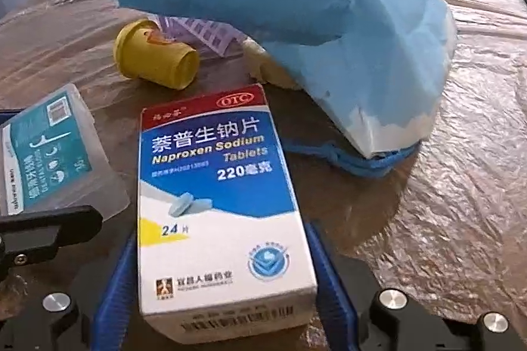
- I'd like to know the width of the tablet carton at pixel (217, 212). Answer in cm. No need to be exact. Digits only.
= 5
